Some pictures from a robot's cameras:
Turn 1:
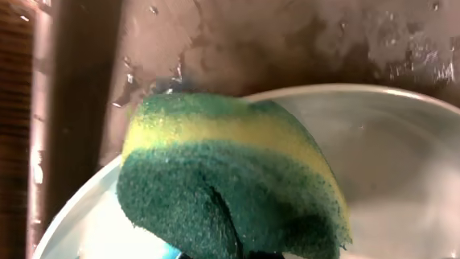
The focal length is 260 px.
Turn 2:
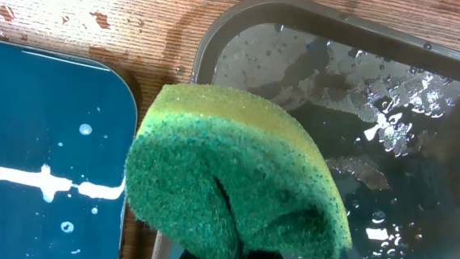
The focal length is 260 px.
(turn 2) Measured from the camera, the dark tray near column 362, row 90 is 6.9 inches away.
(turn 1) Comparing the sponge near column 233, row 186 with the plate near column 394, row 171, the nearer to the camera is the sponge.
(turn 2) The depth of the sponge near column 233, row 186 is 2.6 inches.
